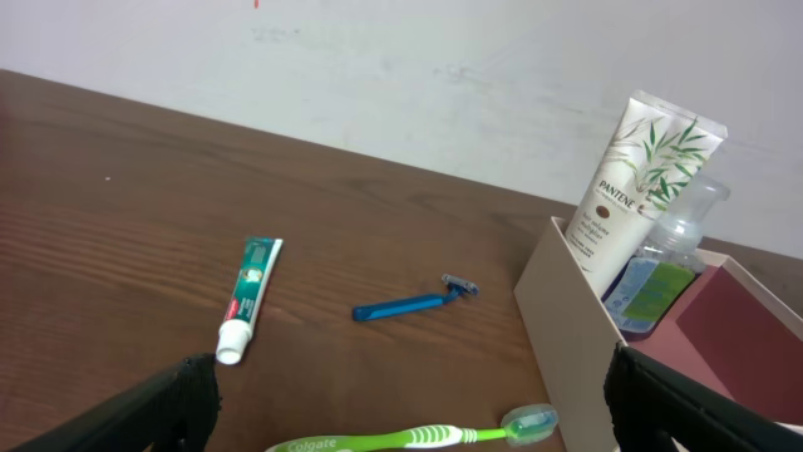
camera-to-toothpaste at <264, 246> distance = 14 inches.
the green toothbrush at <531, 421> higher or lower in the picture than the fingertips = Lower.
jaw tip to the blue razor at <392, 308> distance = 10 inches.
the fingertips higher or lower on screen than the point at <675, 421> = Higher.
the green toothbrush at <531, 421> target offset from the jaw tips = Right 3 inches, down 6 inches, forward 4 inches.
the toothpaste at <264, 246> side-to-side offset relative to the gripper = Left 5 inches.
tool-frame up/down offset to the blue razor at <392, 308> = Down 5 inches.
